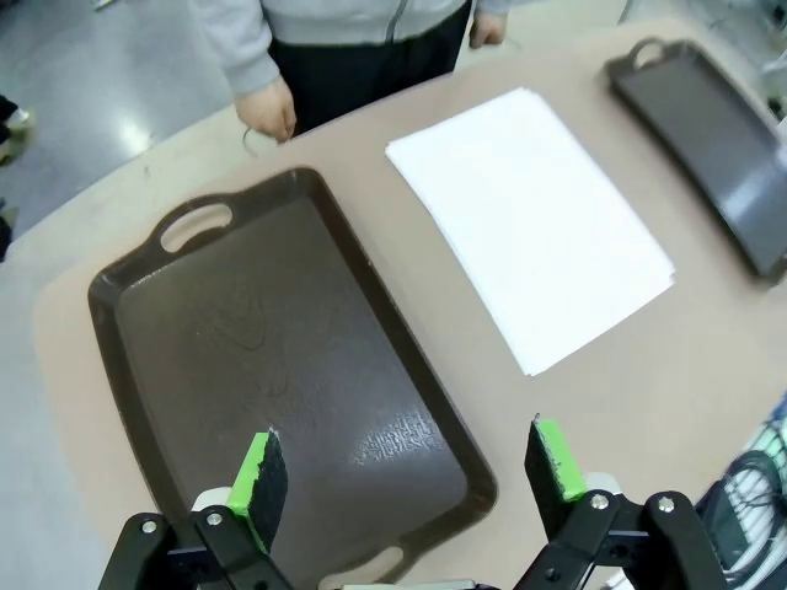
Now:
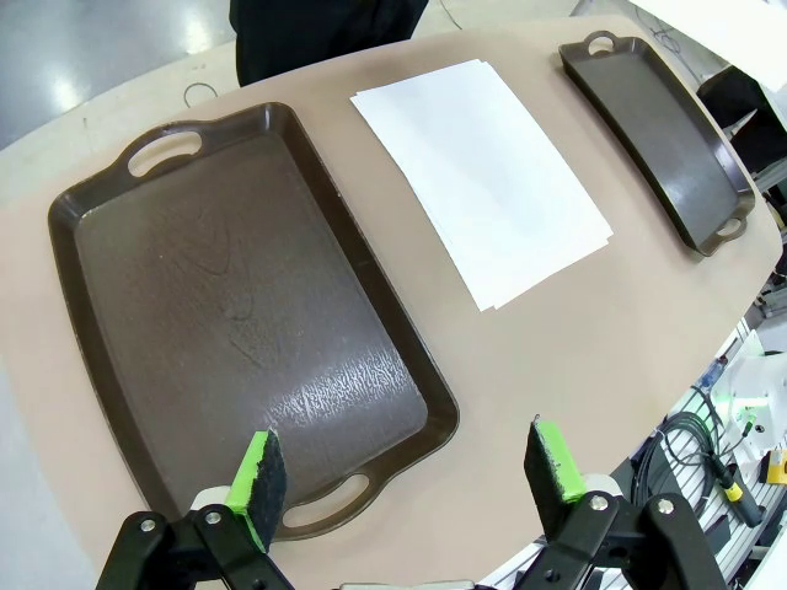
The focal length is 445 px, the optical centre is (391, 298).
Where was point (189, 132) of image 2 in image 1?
[218, 204]
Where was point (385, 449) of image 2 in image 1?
[423, 522]
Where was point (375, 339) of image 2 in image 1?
[412, 412]
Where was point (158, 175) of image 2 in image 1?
[192, 249]
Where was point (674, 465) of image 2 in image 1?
[741, 507]
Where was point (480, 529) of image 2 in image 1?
out of view
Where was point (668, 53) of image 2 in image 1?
[725, 48]
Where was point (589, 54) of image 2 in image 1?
[637, 67]
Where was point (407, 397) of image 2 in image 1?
[446, 472]
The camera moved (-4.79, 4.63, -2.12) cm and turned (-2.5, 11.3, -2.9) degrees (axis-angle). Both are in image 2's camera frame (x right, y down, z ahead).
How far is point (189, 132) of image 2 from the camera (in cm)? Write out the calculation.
In image 1: (218, 204)
Lens distortion: too large to triangulate
Depth ≈ 42.1 cm
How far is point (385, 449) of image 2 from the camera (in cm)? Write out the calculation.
In image 1: (423, 522)
Lens distortion: too large to triangulate
Depth ≈ 38.9 cm
